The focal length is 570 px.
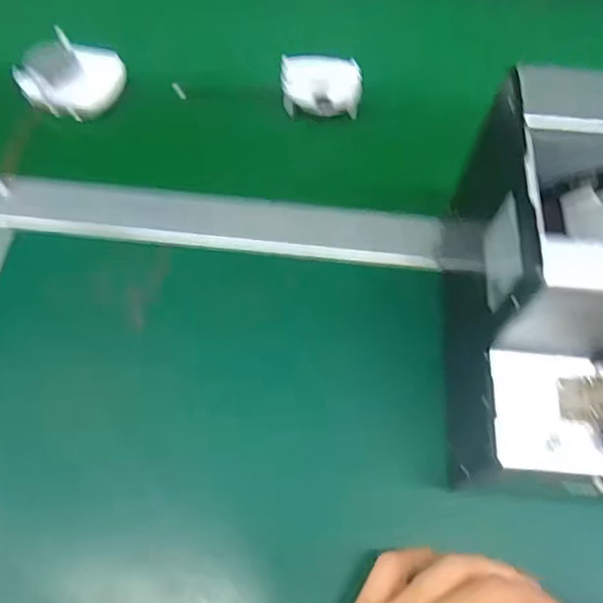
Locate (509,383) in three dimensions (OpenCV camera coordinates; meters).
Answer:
(0.098, 0.039, 0.270)

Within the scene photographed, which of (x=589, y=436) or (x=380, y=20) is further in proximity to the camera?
(x=380, y=20)

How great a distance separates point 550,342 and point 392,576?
139 mm

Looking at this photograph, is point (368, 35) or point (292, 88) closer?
point (292, 88)

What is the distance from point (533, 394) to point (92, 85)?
1.324 feet

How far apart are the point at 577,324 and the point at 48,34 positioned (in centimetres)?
181.9

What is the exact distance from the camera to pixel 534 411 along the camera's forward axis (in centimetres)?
26.7

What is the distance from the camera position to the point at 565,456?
0.257 m

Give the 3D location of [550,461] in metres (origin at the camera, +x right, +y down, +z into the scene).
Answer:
(0.111, 0.071, 0.255)

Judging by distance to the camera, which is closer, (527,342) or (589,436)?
(589,436)

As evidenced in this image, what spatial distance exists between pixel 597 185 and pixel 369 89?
0.694 m

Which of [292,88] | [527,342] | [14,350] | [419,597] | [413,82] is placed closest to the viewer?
[419,597]

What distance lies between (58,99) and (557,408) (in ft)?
1.372

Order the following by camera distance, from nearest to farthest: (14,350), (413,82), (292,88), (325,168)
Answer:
1. (14,350)
2. (292,88)
3. (325,168)
4. (413,82)

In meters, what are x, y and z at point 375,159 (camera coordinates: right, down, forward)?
(0.122, -0.235, 0.945)

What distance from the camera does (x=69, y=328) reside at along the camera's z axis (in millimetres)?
367

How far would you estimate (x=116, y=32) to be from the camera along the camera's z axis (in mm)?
1773

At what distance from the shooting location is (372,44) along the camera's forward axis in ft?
2.849

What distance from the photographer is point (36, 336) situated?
1.182 ft

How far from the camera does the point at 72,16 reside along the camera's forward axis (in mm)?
1722

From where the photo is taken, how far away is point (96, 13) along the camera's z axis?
1.747 meters

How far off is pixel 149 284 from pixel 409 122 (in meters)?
0.669

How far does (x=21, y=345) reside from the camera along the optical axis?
35.6cm
